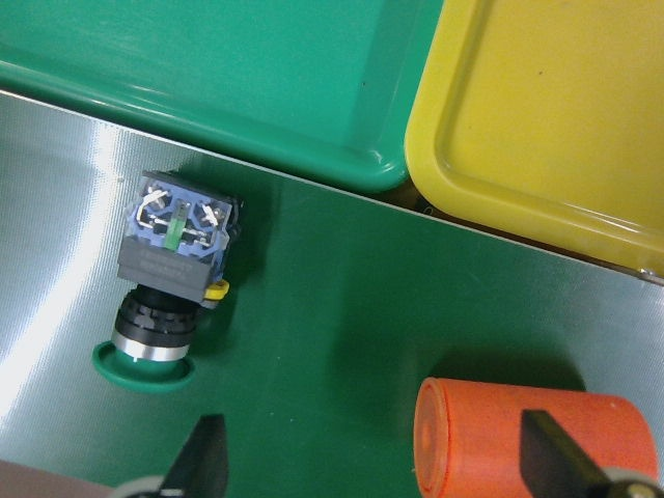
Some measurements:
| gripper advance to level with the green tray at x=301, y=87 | 11.2 cm |
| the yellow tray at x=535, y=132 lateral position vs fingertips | 9.8 cm to the right |
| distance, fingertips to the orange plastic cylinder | 3.8 cm |
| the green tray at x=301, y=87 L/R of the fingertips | left |
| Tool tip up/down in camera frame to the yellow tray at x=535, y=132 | up |
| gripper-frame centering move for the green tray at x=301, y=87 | 3.0 cm to the left, 13.2 cm up |
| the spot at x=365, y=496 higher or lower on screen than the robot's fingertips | lower |
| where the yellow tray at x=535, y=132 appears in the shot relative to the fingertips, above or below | above |
